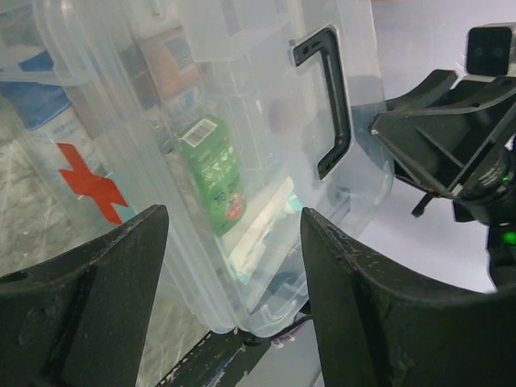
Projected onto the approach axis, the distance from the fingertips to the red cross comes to 3.8 cm.
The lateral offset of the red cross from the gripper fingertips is 8.9 cm left.
